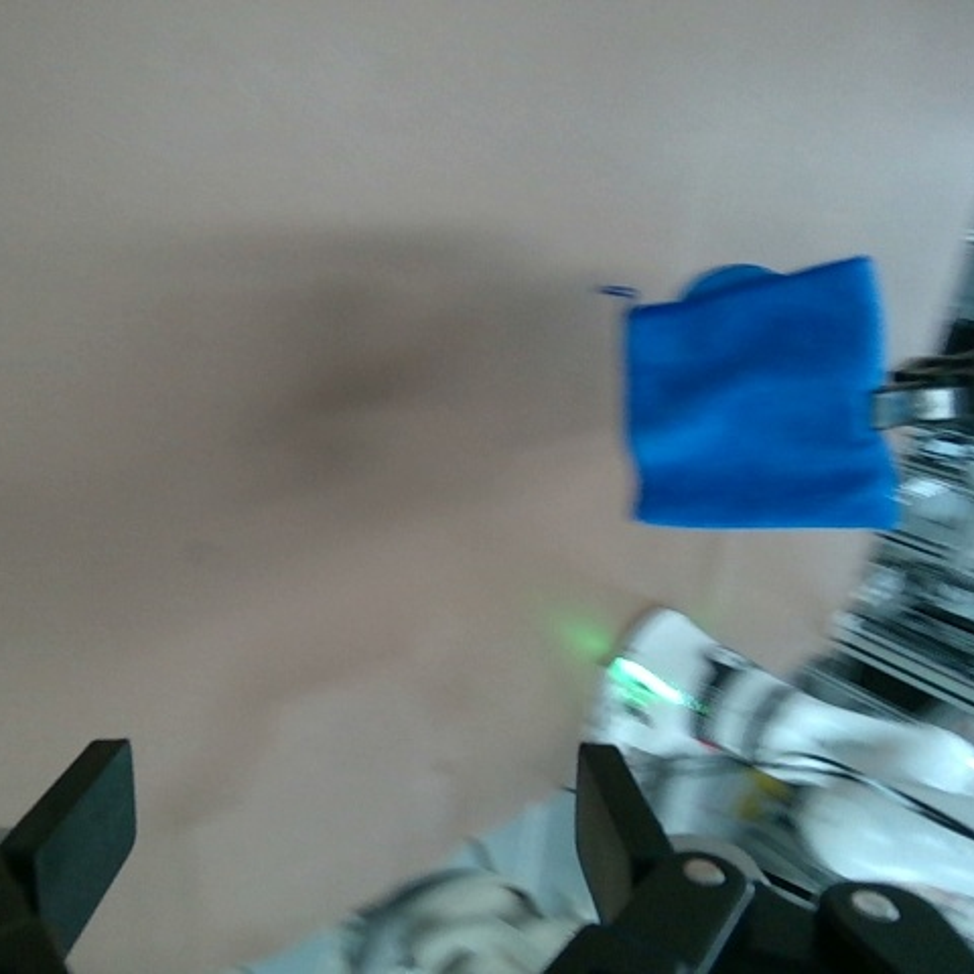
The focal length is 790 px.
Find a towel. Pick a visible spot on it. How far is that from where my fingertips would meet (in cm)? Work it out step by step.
Where the fingertips would meet: at (354, 793), depth ≈ 16.4 cm
Towel: at (763, 396), depth ≈ 44.8 cm
Ahead = object depth - fingertip depth = 44.8 - 16.4 = 28.4 cm
Right of the fingertips ≈ 21.6 cm
Down from the fingertips ≈ -11.9 cm
Straight-line distance = √(ahead² + right² + down²) = √(28.4² + 21.6² + (-11.9)²) = 37.6 cm
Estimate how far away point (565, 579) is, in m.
0.957
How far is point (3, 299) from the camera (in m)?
0.499
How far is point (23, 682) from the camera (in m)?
0.593
